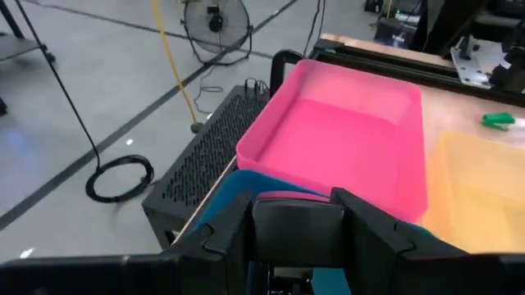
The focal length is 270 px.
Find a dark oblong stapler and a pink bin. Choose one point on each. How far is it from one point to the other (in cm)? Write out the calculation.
Dark oblong stapler: pixel (296, 229), depth ≈ 7.9 cm
Pink bin: pixel (344, 140), depth ≈ 39.1 cm
Offset across the image ≈ 11.5 cm
Depth offset = 39.1 − 7.9 = 31.2 cm
Total distance = √(offset across the image² + depth offset²) = √(11.5² + 31.2²) = 33.3 cm
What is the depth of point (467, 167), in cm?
32.3
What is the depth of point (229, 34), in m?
2.347
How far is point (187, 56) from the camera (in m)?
2.474
